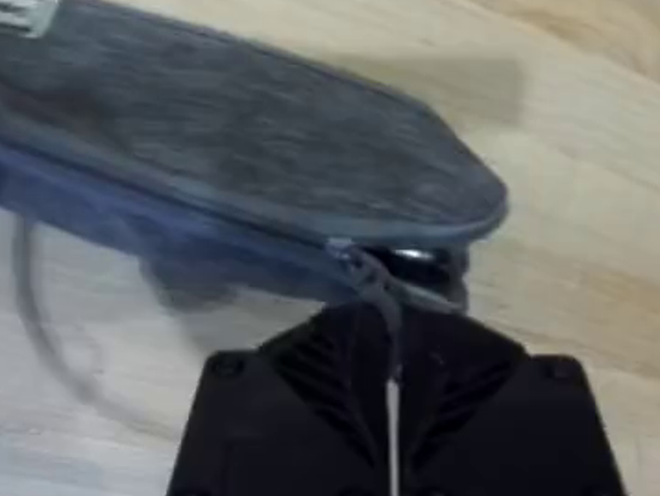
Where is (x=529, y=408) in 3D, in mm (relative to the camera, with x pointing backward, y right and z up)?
(-130, 39, -32)

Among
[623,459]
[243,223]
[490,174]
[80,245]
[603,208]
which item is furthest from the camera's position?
[623,459]

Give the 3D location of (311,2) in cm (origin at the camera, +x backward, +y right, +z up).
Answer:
(-27.8, -0.7, 9.9)

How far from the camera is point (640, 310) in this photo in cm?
32.4

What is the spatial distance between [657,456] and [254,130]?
27.6cm

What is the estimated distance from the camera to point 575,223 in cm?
31.1

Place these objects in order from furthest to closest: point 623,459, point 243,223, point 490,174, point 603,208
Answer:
point 623,459, point 603,208, point 490,174, point 243,223

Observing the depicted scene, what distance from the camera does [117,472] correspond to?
11.74 inches

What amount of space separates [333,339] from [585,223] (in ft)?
0.647

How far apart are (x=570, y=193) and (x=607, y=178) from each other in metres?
0.020

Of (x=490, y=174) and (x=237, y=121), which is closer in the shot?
(x=237, y=121)

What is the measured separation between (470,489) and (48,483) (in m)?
0.240

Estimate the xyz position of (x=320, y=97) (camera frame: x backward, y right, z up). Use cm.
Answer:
(-23.2, -0.3, 5.1)

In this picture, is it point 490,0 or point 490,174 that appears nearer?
point 490,174

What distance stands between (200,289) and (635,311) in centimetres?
20.9

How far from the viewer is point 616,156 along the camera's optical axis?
30.9 centimetres

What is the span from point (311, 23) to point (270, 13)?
0.016 m

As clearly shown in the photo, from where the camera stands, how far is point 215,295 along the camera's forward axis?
29.2 centimetres

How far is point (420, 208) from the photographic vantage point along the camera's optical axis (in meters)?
0.222

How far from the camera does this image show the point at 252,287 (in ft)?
0.952

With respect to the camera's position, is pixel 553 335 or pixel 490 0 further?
pixel 553 335

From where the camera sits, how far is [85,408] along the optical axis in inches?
11.48

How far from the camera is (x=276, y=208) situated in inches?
7.88
